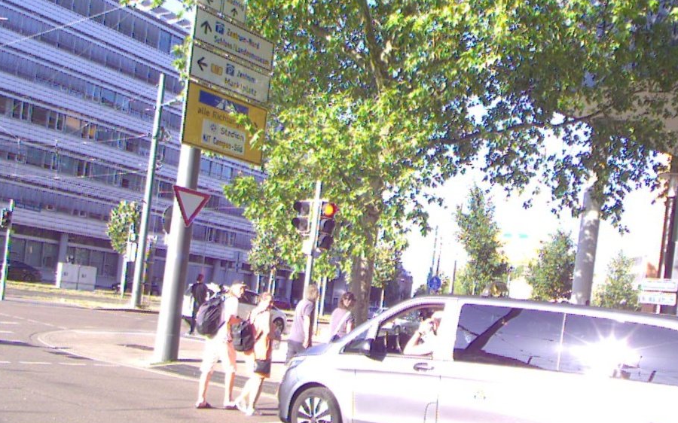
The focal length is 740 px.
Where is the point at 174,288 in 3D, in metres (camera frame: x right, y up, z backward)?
(-16.49, -7.64, -76.72)

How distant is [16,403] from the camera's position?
8736mm

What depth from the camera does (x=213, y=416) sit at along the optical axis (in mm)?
9605

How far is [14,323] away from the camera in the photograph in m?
20.5

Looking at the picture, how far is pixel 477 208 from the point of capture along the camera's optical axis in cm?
3839

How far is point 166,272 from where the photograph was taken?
76.7 m

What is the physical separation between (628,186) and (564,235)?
75.5ft

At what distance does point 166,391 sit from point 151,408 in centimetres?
181

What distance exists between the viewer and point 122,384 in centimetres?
1143

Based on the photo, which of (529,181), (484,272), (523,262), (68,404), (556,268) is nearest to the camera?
(68,404)

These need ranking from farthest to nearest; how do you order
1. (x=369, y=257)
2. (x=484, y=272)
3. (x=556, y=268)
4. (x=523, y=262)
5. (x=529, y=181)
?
(x=523, y=262) > (x=556, y=268) > (x=484, y=272) > (x=529, y=181) > (x=369, y=257)

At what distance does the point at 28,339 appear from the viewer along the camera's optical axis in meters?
17.3

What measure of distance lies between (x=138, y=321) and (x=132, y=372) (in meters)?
14.6

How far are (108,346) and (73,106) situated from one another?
54370 millimetres

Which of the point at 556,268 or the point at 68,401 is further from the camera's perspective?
the point at 556,268

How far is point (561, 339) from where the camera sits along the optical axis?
6548 millimetres

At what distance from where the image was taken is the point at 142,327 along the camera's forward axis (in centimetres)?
2546

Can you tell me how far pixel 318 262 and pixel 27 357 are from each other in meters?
5.78

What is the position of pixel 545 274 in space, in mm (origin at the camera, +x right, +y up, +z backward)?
(12500, -3598, -43835)

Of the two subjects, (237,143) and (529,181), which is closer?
(237,143)

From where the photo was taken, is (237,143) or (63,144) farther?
(63,144)

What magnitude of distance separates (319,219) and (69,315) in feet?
51.5

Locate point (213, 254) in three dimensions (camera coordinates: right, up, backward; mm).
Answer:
(-13065, -4518, -80064)
